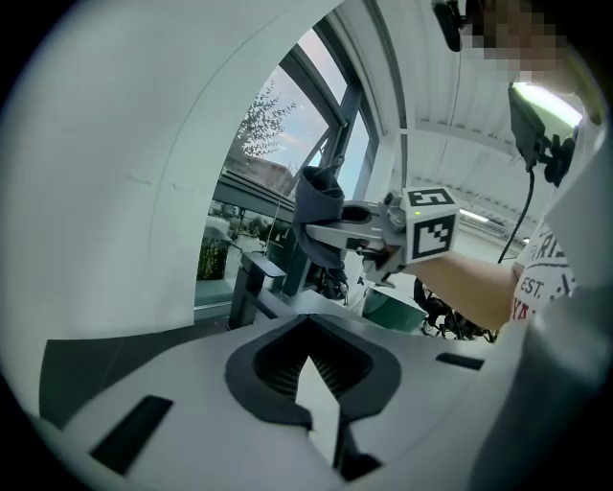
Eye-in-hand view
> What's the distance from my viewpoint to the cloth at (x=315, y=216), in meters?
Close to 0.177 m.
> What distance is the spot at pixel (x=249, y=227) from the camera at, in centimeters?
Somewhere near 77.8 cm.
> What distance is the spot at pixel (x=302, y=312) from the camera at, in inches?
18.4 in.
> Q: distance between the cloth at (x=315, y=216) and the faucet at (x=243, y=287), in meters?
Estimated: 0.196 m.
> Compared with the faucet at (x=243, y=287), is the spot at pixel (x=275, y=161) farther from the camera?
Yes.
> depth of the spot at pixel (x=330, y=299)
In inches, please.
56.5 in from the camera.
